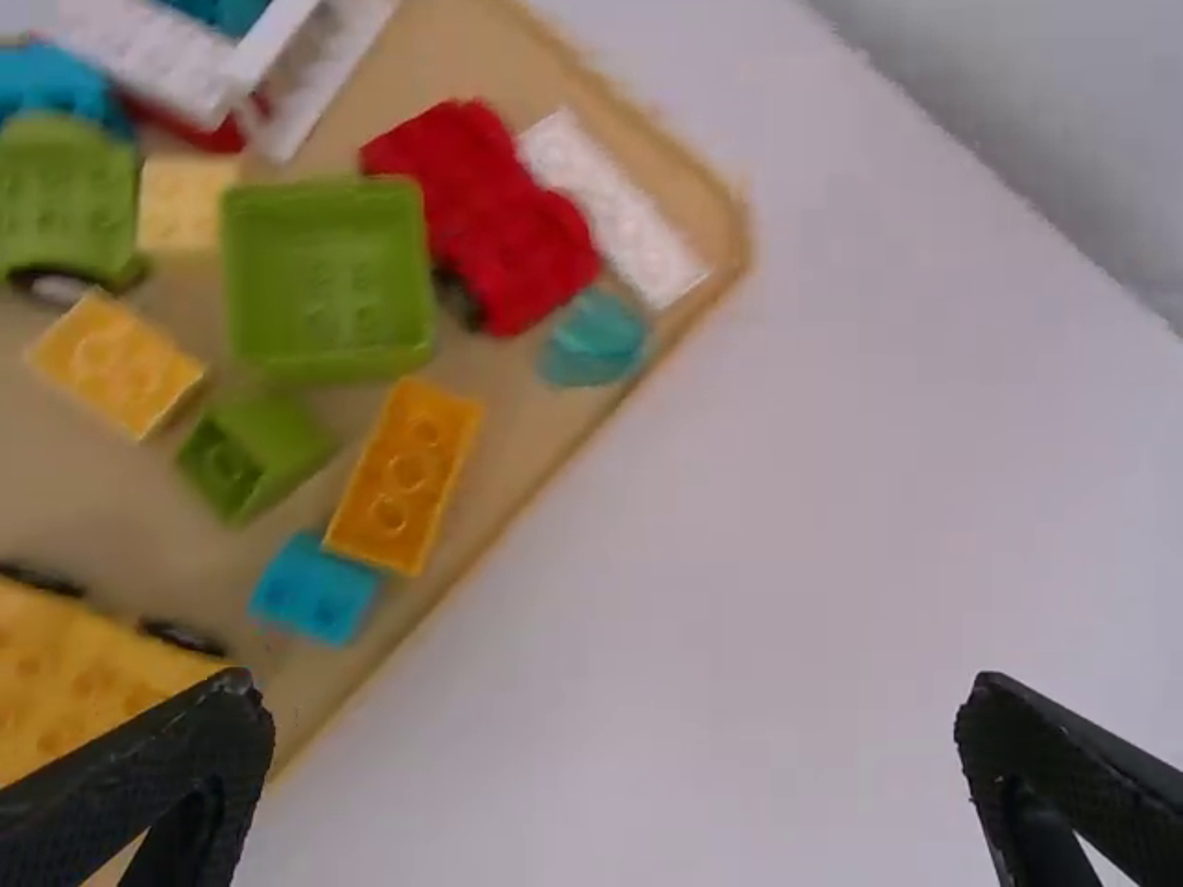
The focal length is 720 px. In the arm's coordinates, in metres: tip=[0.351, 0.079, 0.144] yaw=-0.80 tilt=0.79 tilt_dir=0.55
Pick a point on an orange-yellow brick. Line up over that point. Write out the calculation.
Orange-yellow brick: pixel (402, 477)
Spot straight below the gripper: (507, 693)
Gap right in the picture ≈ -0.041 m
Gap up in the picture ≈ 0.072 m
Picture right, in the arm's axes = (cos(yaw), sin(yaw)) = (cos(-0.80), sin(-0.80)) = (0.697, -0.717)
Picture up, in the arm's axes = (-sin(yaw), cos(yaw)) = (0.717, 0.697)
Move = gap right × picture right + gap up × picture up = -0.041 × (0.697, -0.717) + 0.072 × (0.717, 0.697) = (0.023, 0.080) m
Target = tip + move = (0.351, 0.079) + (0.023, 0.080) = (0.374, 0.159) m
Distance to move = √(0.023² + 0.080²) = 0.083 m
Lined up before moving (within 0.02 m)? 0.083 ≥ 0.02, so no
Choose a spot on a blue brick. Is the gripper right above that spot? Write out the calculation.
Blue brick: pixel (317, 588)
Spot straight below the gripper: (507, 693)
Gap right in the picture ≈ -0.064 m
Gap up in the picture ≈ 0.033 m
Picture right, in the arm's axes = (cos(yaw), sin(yaw)) = (cos(-0.80), sin(-0.80)) = (0.697, -0.717)
Picture up, in the arm's axes = (-sin(yaw), cos(yaw)) = (0.717, 0.697)
Move = gap right × picture right + gap up × picture up = -0.064 × (0.697, -0.717) + 0.033 × (0.717, 0.697) = (-0.021, 0.069) m
Target = tip + move = (0.351, 0.079) + (-0.021, 0.069) = (0.330, 0.148) m
Distance to move = √((-0.021)² + 0.069²) = 0.072 m
Lined up (within 0.02 m)? 0.072 ≥ 0.02, so no
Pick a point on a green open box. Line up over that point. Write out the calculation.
Green open box: pixel (329, 278)
Spot straight below the gripper: (507, 693)
Gap right in the picture ≈ -0.070 m
Gap up in the picture ≈ 0.139 m
Picture right, in the arm's axes = (cos(yaw), sin(yaw)) = (cos(-0.80), sin(-0.80)) = (0.697, -0.717)
Picture up, in the arm's axes = (-sin(yaw), cos(yaw)) = (0.717, 0.697)
Move = gap right × picture right + gap up × picture up = -0.070 × (0.697, -0.717) + 0.139 × (0.717, 0.697) = (0.051, 0.147) m
Target = tip + move = (0.351, 0.079) + (0.051, 0.147) = (0.402, 0.226) m
Distance to move = √(0.051² + 0.147²) = 0.156 m
Lined up before moving (within 0.02 m)? 0.156 ≥ 0.02, so no
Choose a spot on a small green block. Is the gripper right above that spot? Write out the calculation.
Small green block: pixel (256, 449)
Spot straight below the gripper: (507, 693)
Gap right in the picture ≈ -0.087 m
Gap up in the picture ≈ 0.076 m
Picture right, in the arm's axes = (cos(yaw), sin(yaw)) = (cos(-0.80), sin(-0.80)) = (0.697, -0.717)
Picture up, in the arm's axes = (-sin(yaw), cos(yaw)) = (0.717, 0.697)
Move = gap right × picture right + gap up × picture up = -0.087 × (0.697, -0.717) + 0.076 × (0.717, 0.697) = (-0.006, 0.115) m
Target = tip + move = (0.351, 0.079) + (-0.006, 0.115) = (0.345, 0.194) m
Distance to move = √((-0.006)² + 0.115²) = 0.115 m
Lined up (within 0.02 m)? 0.115 ≥ 0.02, so no
